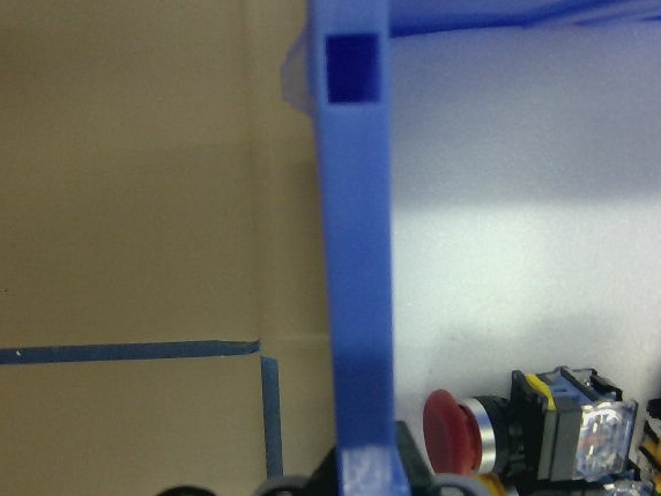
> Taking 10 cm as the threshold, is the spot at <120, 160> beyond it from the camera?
Yes.
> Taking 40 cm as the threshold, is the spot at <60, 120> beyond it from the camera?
No.
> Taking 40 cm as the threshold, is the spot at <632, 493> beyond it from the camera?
No.
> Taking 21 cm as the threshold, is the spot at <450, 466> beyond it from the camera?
Yes.
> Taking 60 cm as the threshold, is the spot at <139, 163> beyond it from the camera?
No.
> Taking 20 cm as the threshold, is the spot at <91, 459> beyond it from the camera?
Yes.
